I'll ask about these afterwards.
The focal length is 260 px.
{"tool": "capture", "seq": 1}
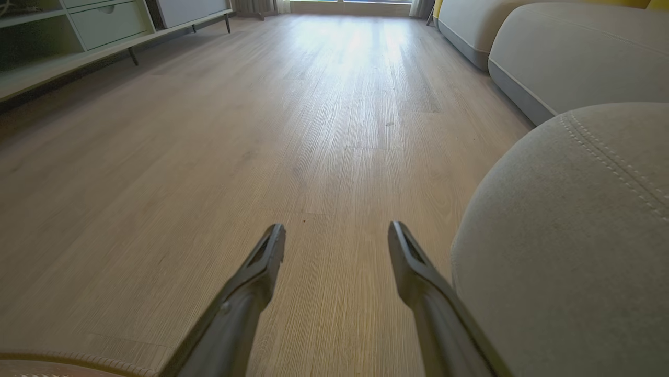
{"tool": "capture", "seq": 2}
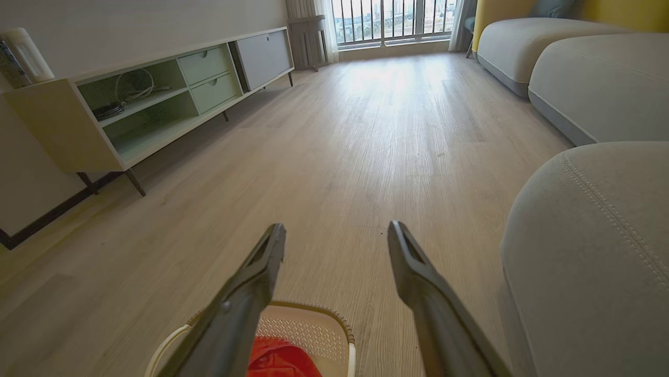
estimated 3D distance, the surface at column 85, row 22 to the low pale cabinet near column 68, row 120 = 57.8 cm
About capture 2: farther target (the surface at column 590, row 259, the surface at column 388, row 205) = The surface at column 388, row 205
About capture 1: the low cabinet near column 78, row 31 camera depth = 98.5 cm
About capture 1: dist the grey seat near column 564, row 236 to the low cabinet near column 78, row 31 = 158.8 cm
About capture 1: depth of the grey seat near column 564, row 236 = 17.7 cm
